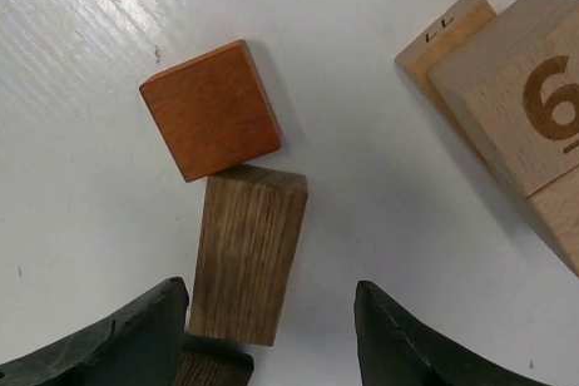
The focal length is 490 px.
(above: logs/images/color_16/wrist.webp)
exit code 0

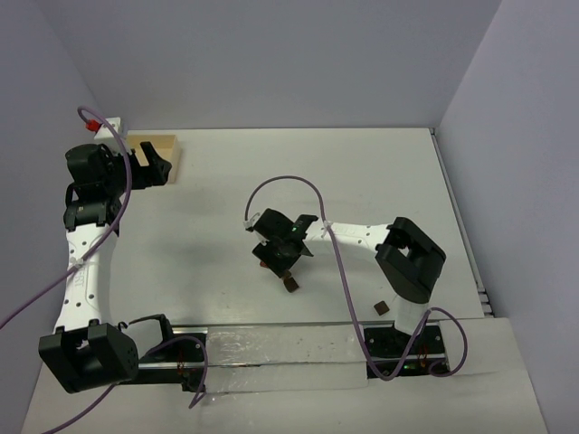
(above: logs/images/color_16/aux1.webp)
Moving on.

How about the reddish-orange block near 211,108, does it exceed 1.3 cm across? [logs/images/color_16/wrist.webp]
yes
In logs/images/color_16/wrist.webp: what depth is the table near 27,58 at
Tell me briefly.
Depth: 13.8 cm.
